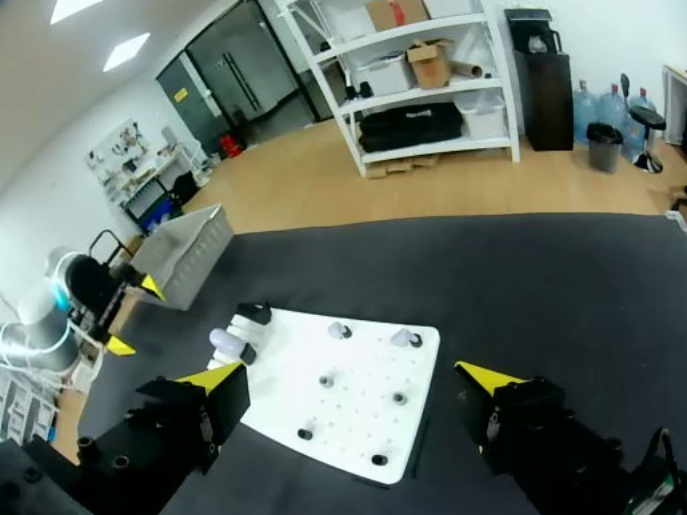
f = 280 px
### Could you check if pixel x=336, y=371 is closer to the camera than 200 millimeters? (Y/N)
N

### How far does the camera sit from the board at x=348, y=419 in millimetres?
238 millimeters

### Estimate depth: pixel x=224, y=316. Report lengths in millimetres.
432 millimeters

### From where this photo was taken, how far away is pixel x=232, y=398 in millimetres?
88 millimeters

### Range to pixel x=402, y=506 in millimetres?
165 millimeters

